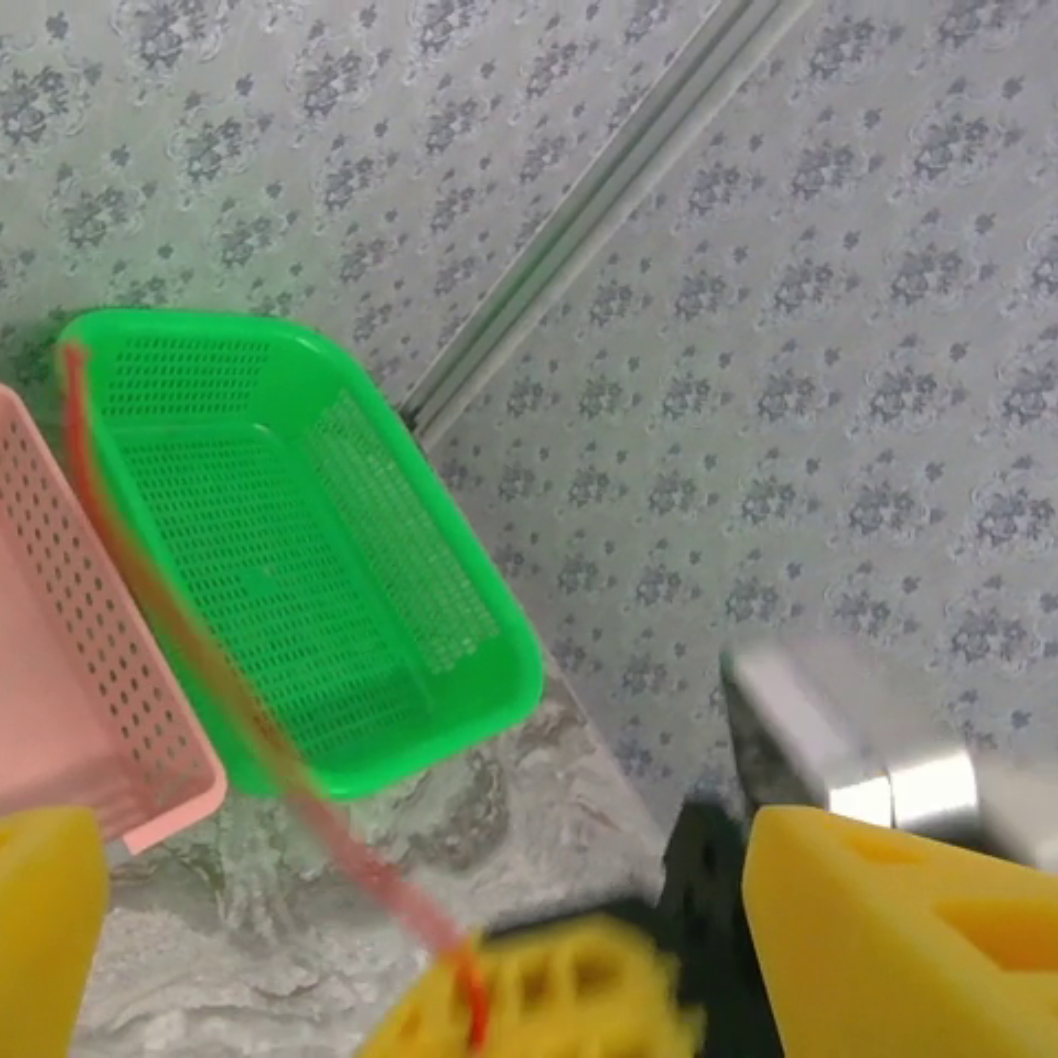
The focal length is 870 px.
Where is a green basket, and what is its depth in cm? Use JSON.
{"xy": [265, 474], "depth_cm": 72.9}
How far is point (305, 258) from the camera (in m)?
0.68
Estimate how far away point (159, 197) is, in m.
0.56
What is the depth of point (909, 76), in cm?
61.6
